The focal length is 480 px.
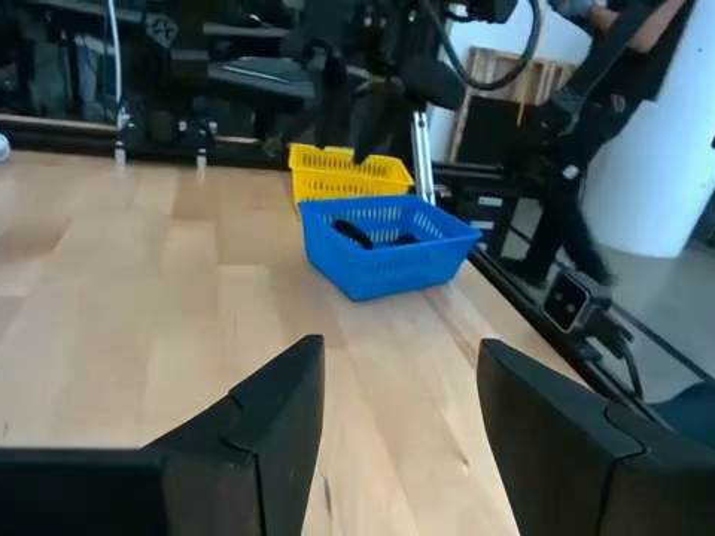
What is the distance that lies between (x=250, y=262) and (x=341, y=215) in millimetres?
115

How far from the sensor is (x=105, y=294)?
37.8cm

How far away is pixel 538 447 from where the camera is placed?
77mm

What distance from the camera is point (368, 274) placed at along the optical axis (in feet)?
1.39

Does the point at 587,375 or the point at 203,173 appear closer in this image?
the point at 587,375

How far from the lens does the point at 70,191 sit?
0.54 m

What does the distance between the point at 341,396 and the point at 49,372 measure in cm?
18.3

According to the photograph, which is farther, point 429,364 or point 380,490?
point 429,364

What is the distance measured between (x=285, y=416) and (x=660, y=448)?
5.0cm

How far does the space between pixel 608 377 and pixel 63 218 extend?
0.52 m

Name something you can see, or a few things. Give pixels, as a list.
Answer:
- yellow basket (347, 173)

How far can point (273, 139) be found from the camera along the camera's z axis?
72.4cm

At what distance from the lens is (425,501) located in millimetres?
257

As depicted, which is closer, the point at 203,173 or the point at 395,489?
the point at 395,489

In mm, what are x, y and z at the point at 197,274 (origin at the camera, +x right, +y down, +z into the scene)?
(-143, 6, 428)

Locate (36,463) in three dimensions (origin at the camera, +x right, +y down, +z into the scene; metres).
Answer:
(-0.024, 0.015, 0.035)

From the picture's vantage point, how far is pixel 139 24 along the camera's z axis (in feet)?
2.02

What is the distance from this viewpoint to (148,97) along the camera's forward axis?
659 mm
